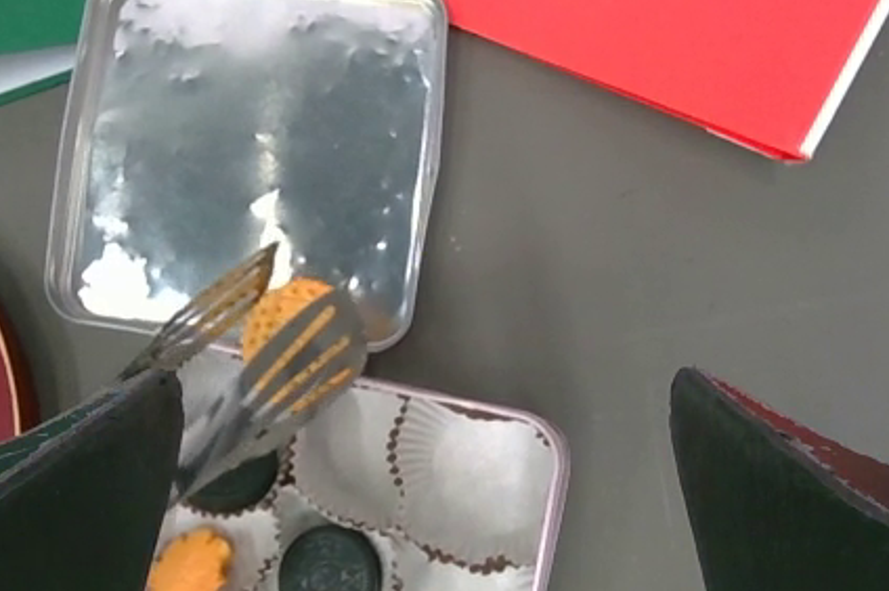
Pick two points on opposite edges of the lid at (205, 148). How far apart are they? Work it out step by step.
Physical size ~ 18.9 cm
Edge pixels: (63, 137), (435, 167)
Apparent size = sqrt((435 - 63)**2 + (167 - 137)**2) = 373 px
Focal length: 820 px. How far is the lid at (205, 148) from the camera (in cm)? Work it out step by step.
Depth = focal length * physical size / apparent size = 820 * 18.9 / 373 = 41.5 cm
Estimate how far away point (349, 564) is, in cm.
35.3
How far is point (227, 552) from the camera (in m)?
0.364
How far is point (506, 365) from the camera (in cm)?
37.9
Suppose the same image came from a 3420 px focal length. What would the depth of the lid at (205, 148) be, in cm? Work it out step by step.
Depth = focal length * physical size / apparent size = 3420 * 18.9 / 373 = 173.3 cm
